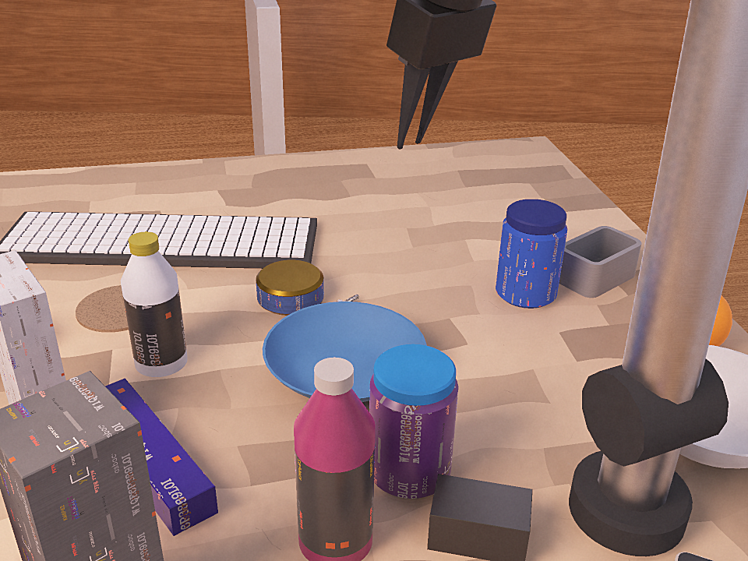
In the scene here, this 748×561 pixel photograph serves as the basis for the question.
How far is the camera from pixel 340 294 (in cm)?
106.1

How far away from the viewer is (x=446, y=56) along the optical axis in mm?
909

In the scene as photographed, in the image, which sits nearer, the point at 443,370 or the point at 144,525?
the point at 144,525

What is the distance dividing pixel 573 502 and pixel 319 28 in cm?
342.4

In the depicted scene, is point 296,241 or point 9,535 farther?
point 296,241

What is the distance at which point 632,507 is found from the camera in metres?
0.709

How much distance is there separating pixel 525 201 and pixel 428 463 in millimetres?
418

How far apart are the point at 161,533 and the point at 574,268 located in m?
0.609

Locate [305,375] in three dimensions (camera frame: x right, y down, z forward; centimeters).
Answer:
(-7.6, 10.5, 91.2)

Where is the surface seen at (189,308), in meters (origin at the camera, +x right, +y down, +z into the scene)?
(-0.230, 0.036, 1.028)

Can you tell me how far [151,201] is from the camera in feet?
4.206

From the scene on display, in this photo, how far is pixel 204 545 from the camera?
714 millimetres

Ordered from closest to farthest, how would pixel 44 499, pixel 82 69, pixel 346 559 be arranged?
pixel 44 499
pixel 346 559
pixel 82 69

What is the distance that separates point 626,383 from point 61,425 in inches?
16.40

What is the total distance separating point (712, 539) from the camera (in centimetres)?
73.0

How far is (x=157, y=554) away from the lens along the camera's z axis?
59.2 centimetres

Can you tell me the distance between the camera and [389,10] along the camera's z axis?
149.48 inches
